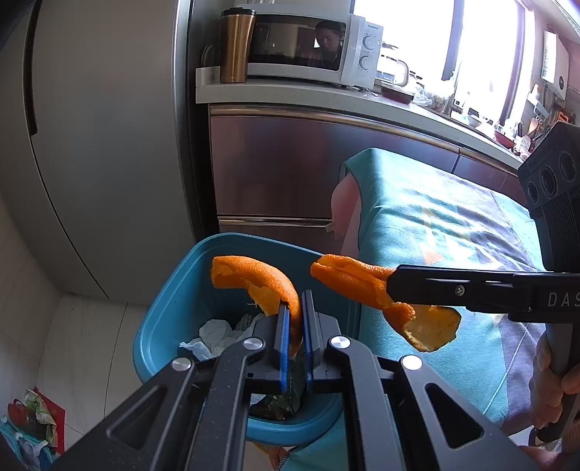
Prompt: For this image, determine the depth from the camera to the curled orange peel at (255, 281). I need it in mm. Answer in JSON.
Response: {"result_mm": 123}

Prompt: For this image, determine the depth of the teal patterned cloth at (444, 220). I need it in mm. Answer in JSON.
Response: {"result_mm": 253}

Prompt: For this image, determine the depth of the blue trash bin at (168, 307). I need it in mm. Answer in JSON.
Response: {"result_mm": 206}

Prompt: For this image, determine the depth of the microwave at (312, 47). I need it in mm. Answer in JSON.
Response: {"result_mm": 505}

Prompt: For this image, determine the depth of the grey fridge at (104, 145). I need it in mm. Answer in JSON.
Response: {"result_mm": 372}

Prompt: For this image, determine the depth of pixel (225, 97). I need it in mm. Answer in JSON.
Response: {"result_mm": 435}

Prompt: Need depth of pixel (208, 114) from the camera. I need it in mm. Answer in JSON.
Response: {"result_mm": 472}

